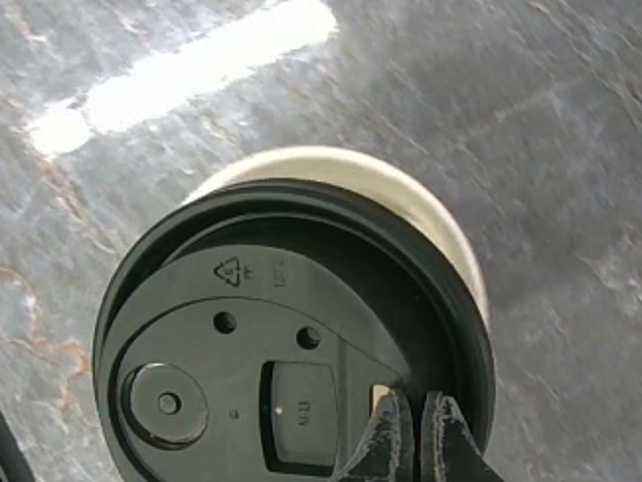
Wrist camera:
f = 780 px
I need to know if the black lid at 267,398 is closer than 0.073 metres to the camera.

no

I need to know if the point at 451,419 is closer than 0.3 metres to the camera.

yes

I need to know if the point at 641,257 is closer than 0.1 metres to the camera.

no

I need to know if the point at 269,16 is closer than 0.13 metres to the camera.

no

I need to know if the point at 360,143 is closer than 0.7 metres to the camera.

yes

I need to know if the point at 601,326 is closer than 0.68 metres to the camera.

yes

